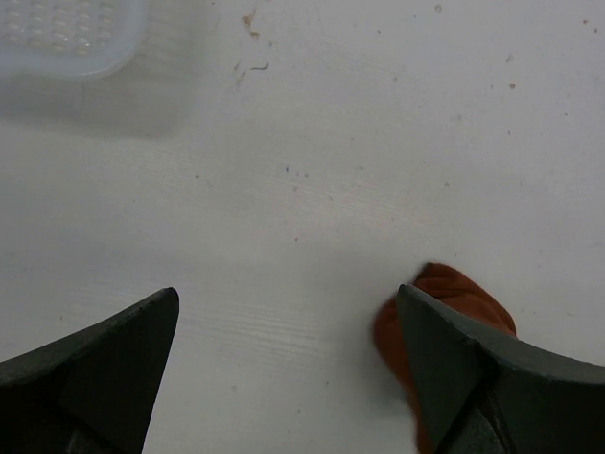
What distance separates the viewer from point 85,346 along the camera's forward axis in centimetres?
8.8

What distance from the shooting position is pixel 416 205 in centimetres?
35.9

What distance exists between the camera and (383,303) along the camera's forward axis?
356 millimetres

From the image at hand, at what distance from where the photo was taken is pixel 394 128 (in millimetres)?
351

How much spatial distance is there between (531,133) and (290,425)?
0.376 m

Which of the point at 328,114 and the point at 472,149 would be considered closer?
the point at 328,114

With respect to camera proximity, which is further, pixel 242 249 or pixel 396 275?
pixel 396 275

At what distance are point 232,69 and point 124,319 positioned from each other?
26.8cm

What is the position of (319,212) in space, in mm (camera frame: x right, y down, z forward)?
(16, -13, 341)

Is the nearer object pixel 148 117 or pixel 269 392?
pixel 148 117

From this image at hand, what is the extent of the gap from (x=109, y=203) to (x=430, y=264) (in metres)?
0.294

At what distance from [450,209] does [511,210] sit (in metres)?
0.071

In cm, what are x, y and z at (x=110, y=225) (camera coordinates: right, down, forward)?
(-15.7, -0.2, 30.7)

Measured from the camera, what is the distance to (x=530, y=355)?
0.079 m

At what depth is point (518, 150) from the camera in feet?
1.240

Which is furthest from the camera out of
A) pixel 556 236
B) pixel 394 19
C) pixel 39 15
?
pixel 556 236

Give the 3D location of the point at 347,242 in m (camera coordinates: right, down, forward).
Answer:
(0.042, 0.014, 0.347)

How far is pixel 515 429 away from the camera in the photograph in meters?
0.068

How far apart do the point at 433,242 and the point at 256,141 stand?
0.194 meters

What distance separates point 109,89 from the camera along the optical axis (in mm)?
303

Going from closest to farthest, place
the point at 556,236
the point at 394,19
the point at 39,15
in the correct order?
1. the point at 39,15
2. the point at 394,19
3. the point at 556,236

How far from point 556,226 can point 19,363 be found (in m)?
0.456

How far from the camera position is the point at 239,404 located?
333mm
